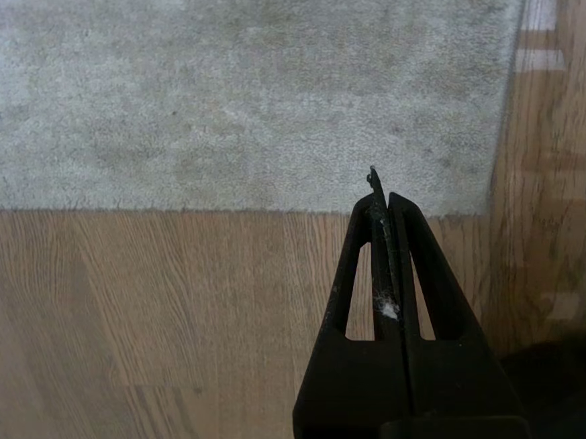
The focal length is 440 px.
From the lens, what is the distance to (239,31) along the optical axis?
0.43 metres

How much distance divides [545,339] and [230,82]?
0.50m

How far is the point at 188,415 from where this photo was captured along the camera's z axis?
68.5cm

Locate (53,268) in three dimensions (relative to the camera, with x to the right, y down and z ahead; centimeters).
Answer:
(-30.7, 6.5, 60.4)

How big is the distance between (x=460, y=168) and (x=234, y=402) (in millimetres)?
472

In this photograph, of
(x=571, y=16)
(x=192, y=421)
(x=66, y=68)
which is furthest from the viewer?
(x=192, y=421)

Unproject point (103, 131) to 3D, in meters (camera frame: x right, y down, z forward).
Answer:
(-0.201, -0.095, 0.498)

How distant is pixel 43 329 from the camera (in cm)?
65.7

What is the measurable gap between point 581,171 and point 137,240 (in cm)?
52.4

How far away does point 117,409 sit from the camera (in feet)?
2.31

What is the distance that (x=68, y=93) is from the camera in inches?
19.16

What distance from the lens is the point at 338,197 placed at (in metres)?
0.48

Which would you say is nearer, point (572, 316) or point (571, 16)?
point (571, 16)

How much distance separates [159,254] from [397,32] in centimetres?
37.8

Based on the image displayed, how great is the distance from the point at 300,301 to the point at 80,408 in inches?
16.55

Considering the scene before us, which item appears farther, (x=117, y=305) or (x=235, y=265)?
(x=117, y=305)

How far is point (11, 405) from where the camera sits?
739 millimetres

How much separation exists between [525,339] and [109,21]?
0.60 meters

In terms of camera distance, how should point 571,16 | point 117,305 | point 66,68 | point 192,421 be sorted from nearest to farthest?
point 571,16, point 66,68, point 117,305, point 192,421

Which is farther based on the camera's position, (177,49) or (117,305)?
(117,305)

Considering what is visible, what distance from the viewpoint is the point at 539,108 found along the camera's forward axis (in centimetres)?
42.2

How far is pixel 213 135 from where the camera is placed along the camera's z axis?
47.8 cm

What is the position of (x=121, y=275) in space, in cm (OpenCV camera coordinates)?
(-21.8, 7.3, 58.8)
